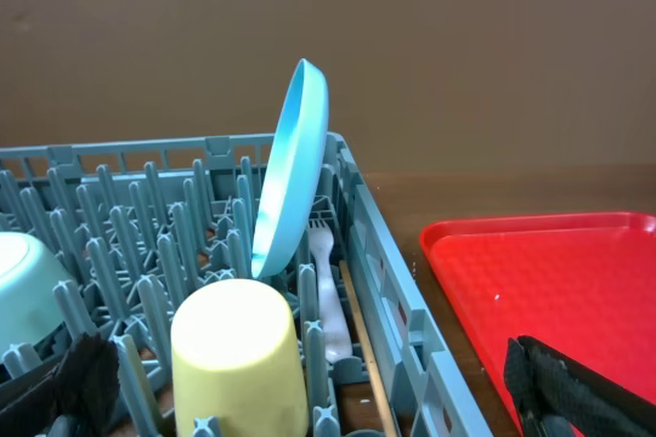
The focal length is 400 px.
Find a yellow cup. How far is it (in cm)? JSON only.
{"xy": [237, 375], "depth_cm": 16.7}
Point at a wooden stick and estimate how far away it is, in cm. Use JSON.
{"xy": [380, 399], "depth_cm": 24.9}
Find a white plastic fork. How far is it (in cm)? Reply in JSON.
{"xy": [318, 232], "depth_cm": 36.7}
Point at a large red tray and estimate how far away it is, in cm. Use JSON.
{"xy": [577, 279], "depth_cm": 37.7}
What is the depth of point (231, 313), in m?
0.19
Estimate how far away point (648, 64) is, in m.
0.55
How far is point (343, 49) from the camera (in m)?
0.54
